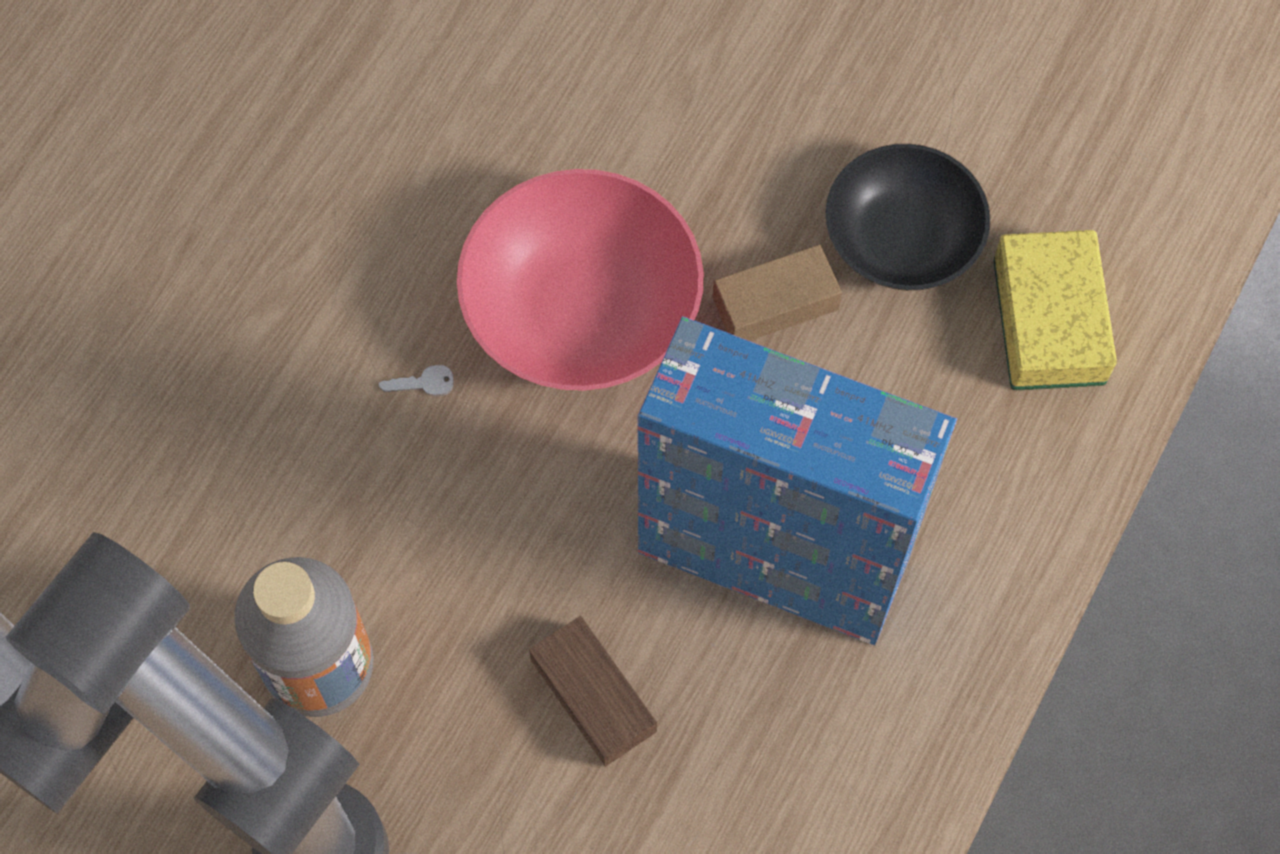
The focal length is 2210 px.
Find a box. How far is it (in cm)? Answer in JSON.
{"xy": [777, 294], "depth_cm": 134.1}
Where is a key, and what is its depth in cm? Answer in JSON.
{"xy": [424, 382], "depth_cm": 134.3}
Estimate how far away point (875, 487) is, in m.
1.094
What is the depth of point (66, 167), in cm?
140.4
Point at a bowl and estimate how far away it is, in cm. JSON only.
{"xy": [579, 279], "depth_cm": 136.9}
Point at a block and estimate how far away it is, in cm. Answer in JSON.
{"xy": [593, 691], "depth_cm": 124.9}
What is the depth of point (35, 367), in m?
1.351
